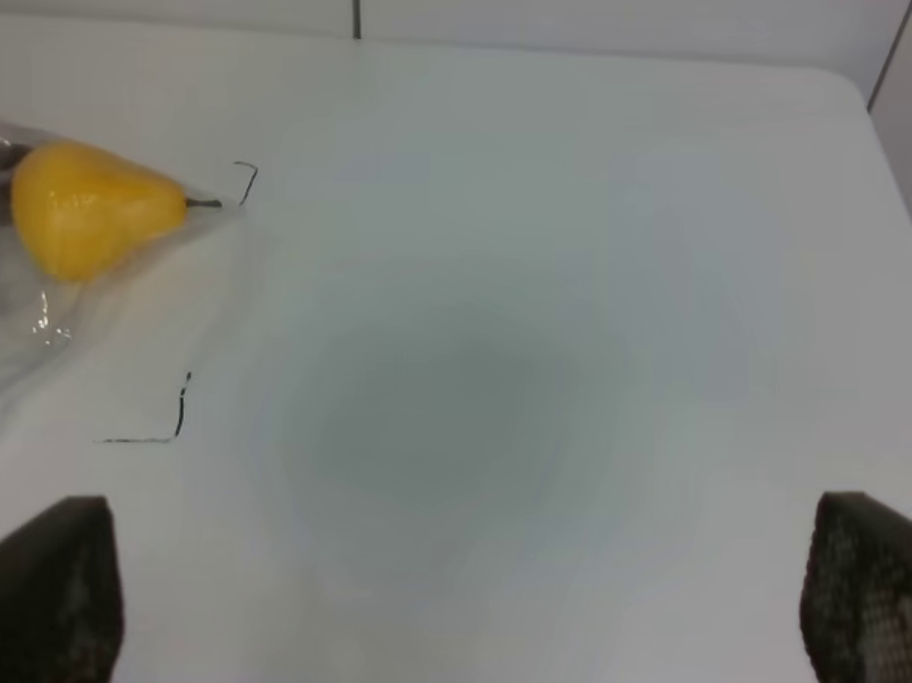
[request] Check the distance from my fingertips to the pear at (85, 209).
[reply] 432 millimeters
